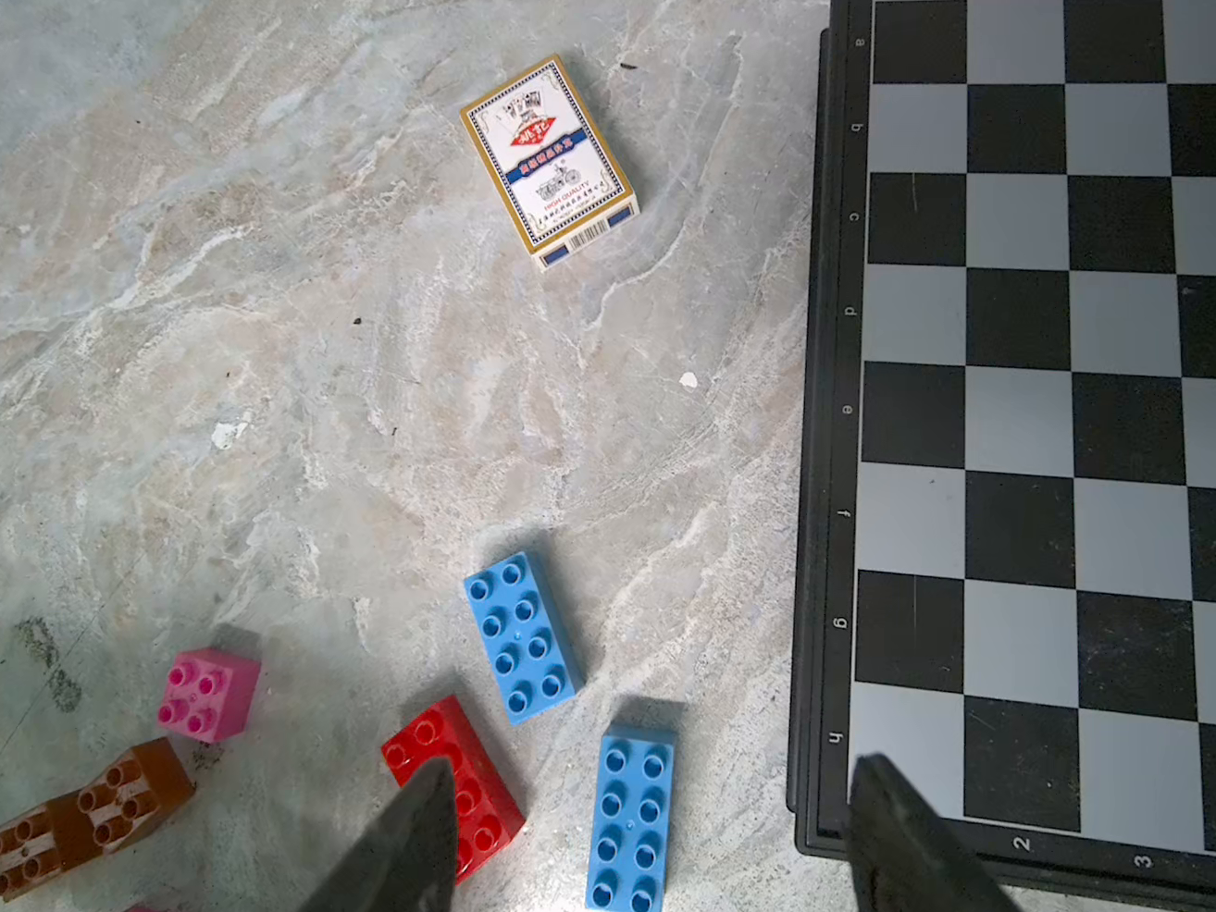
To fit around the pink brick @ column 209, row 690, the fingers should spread 38 millimeters.
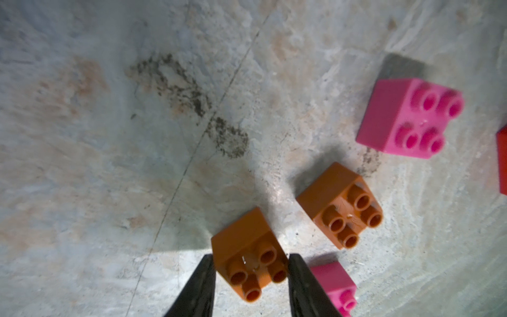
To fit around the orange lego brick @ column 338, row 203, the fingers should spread 32 millimeters.
